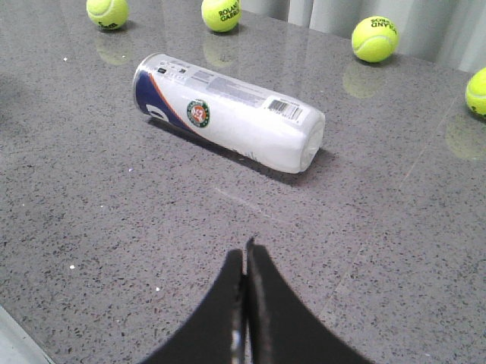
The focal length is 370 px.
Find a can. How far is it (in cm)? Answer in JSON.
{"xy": [260, 123], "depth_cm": 35.4}
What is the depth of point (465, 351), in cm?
25.9
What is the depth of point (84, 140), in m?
0.422
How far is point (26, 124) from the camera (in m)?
0.441
